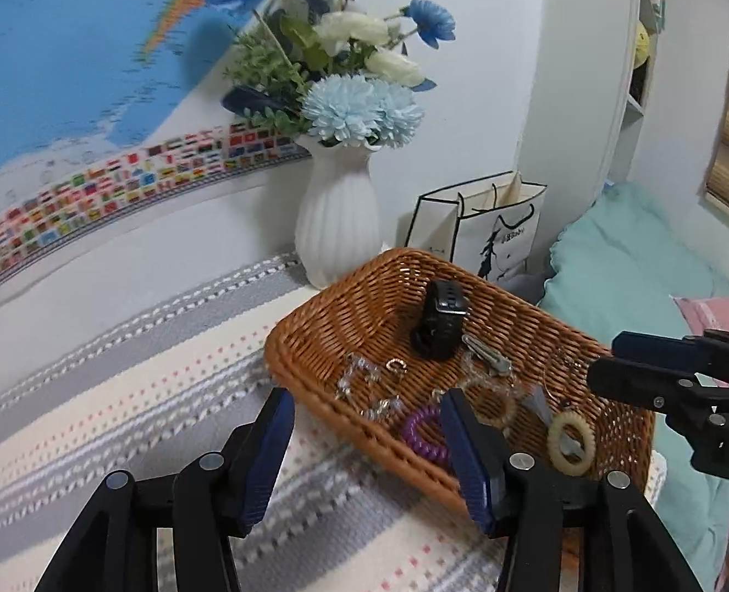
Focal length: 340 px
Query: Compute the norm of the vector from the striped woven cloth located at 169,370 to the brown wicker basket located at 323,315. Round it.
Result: Approximately 16cm
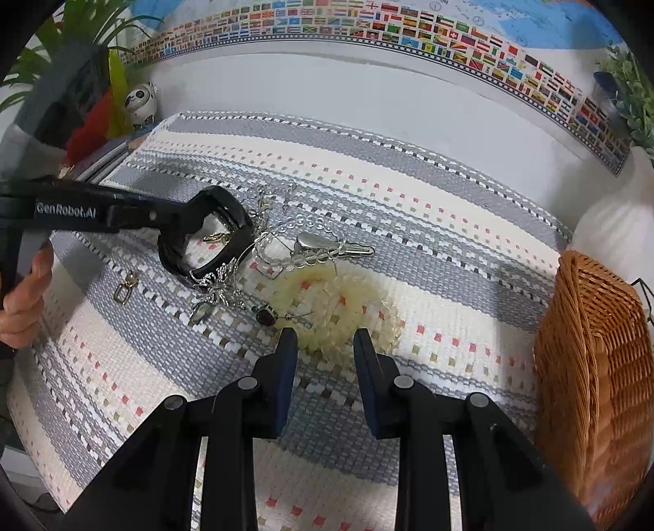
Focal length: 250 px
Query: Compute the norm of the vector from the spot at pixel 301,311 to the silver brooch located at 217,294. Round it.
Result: Approximately 6cm
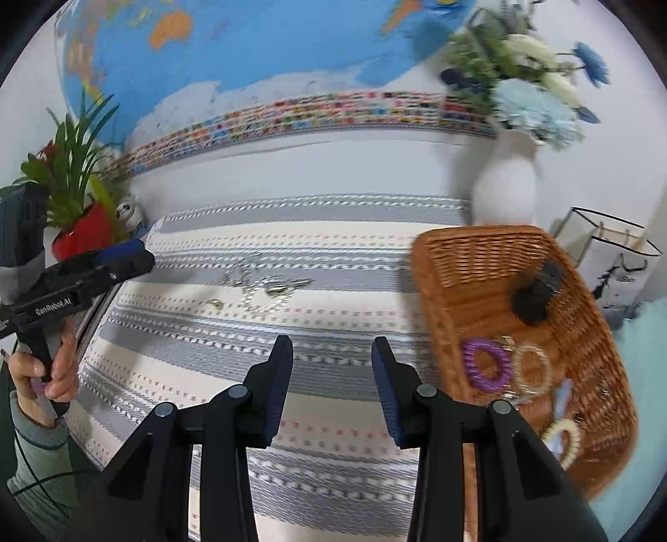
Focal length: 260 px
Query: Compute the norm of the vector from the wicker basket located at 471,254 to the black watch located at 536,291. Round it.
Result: Approximately 9cm
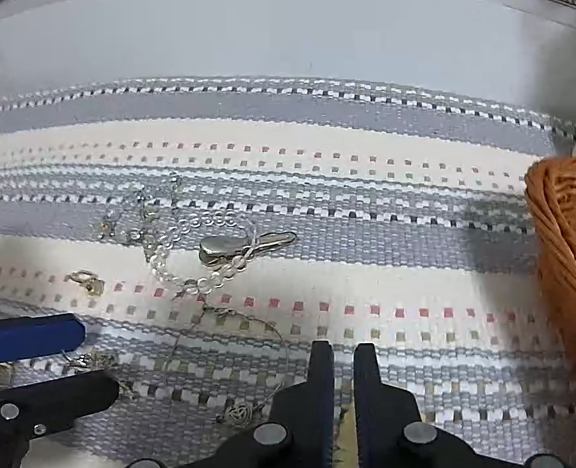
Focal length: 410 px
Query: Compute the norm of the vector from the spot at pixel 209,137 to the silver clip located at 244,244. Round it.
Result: Approximately 11cm
